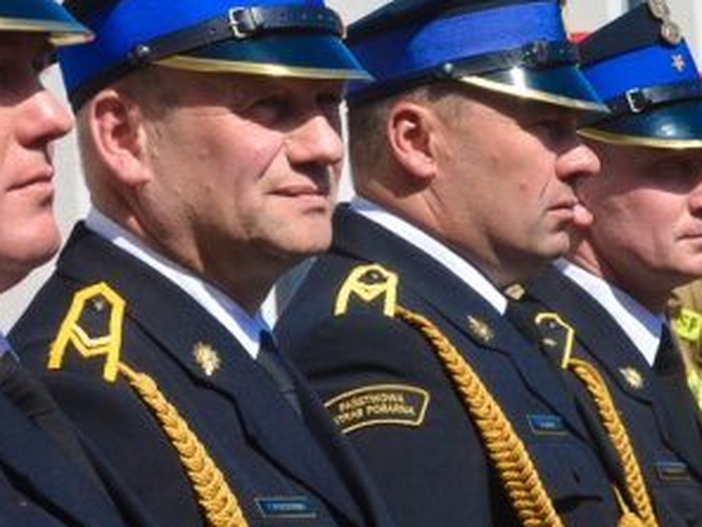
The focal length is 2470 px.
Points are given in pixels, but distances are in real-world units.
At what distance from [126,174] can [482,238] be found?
962 mm

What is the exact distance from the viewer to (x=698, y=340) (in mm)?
7172

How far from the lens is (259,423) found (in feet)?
11.1

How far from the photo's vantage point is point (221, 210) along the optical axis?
3574mm

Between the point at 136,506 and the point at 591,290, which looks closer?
the point at 136,506

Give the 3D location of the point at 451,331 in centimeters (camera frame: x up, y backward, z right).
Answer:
(-11, -412, 17)

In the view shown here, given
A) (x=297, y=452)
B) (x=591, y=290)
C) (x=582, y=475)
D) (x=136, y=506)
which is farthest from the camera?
(x=591, y=290)

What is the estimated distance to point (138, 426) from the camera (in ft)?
10.7

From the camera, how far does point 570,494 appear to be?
4107 mm

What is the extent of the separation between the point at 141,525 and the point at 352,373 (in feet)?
3.62

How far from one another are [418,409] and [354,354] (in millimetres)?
143

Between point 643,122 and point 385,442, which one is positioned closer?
point 385,442

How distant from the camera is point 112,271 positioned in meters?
3.52

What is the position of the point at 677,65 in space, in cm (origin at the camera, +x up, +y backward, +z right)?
(44, -552, 73)

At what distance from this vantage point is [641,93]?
17.7ft

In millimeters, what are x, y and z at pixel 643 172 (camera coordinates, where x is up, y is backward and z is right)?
(198, -5361, 638)

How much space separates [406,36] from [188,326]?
4.24 feet

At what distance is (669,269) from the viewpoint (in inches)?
206

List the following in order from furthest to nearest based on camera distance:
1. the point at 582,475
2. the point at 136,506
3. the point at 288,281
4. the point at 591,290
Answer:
the point at 288,281 > the point at 591,290 > the point at 582,475 > the point at 136,506

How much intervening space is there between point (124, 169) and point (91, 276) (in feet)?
0.64

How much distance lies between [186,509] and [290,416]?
0.28 metres

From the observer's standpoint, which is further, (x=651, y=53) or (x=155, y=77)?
(x=651, y=53)

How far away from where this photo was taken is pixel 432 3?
4578mm
